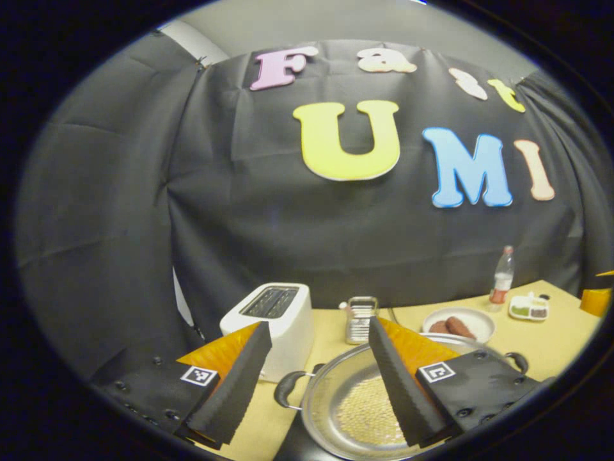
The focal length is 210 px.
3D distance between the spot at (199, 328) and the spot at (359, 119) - 109.9 cm.
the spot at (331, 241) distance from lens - 60.9 cm.
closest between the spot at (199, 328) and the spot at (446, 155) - The spot at (446, 155).
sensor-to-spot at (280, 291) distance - 42.4 cm.
